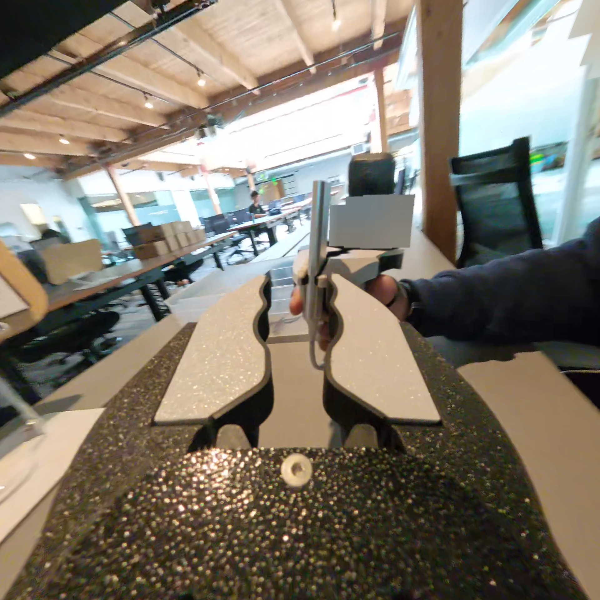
how far away is the spot at x=422, y=187 from the camera in this shot
Report lengths in cm. -> approximately 152.0 cm
I'm trying to tell which is farther from the camera, the spot at x=332, y=261 or the spot at x=261, y=284. -> the spot at x=332, y=261
Next: the spot at x=58, y=447 or the spot at x=175, y=427, which is closer to the camera? -> the spot at x=175, y=427
Tell me how far into the scene the spot at x=523, y=260 sits, measured from the camera. Report lengths in cm. -> approximately 29.8 cm
depth from camera for the spot at x=280, y=371
Report lengths in cm. -> approximately 37.5 cm
How far off is the spot at x=261, y=284 from the spot at x=422, y=187 in cm? -> approximately 173.3 cm
What's the spatial distance between the spot at x=280, y=371 and the spot at x=175, y=427 in cm? -> approximately 32.4 cm
What is the true 3D distance from the spot at x=58, y=447 to the spot at x=523, y=260 in cm? -> approximately 61.8 cm
